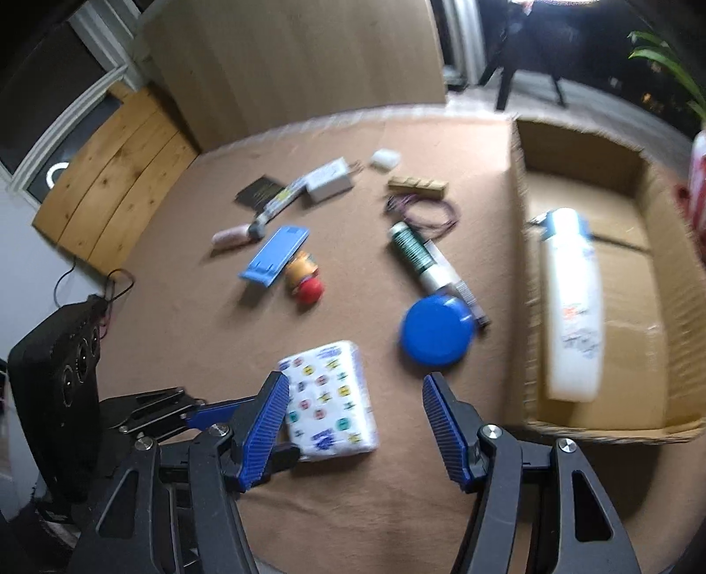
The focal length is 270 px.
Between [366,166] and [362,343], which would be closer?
[362,343]

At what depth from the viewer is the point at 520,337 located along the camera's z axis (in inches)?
5.61

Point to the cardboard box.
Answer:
[618,424]

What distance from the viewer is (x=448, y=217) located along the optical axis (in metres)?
0.22

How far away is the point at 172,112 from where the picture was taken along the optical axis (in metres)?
0.43

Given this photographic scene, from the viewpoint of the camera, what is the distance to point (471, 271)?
19.8 cm

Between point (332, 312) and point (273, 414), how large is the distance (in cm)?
13.3

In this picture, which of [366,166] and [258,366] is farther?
[366,166]

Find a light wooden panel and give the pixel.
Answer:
[300, 58]

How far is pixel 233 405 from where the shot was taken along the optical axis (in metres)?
0.16

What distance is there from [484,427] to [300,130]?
478mm

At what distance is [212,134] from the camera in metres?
0.46

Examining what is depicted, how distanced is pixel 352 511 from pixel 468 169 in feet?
1.06

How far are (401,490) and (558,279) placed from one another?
0.567 feet

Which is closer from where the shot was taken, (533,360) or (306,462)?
(533,360)

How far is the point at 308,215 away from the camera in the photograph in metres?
0.28

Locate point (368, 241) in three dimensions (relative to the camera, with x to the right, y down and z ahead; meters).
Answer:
(0.012, -0.058, 0.239)

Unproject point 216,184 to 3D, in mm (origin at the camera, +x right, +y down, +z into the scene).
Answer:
(-240, -212, 396)

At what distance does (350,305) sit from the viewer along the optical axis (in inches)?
8.60
